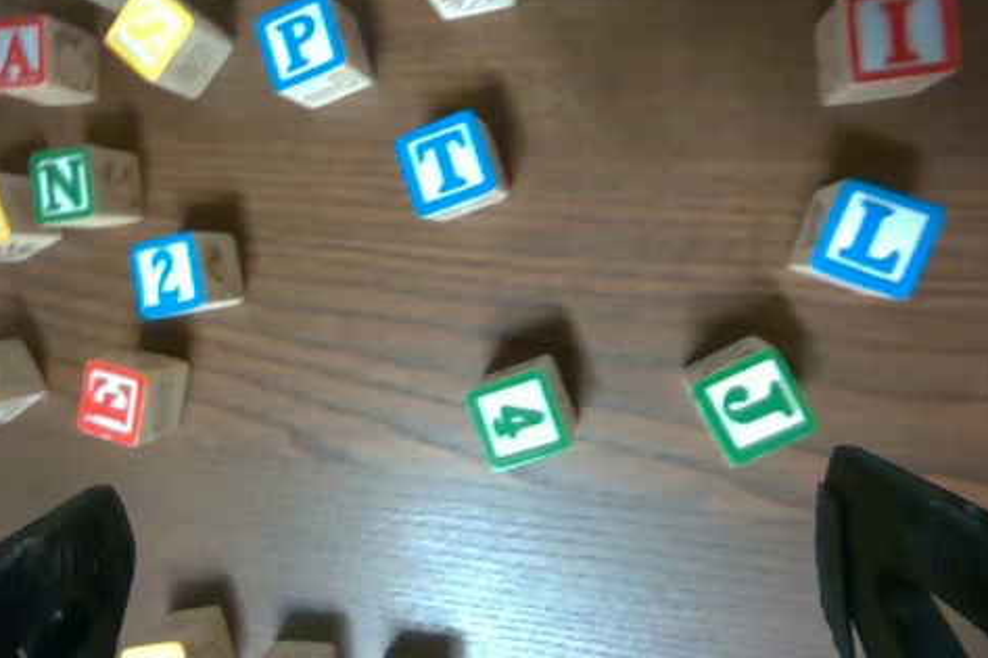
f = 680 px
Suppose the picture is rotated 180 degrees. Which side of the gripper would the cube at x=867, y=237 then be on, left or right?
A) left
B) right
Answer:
A) left
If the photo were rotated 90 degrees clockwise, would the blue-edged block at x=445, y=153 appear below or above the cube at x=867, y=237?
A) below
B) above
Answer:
B) above
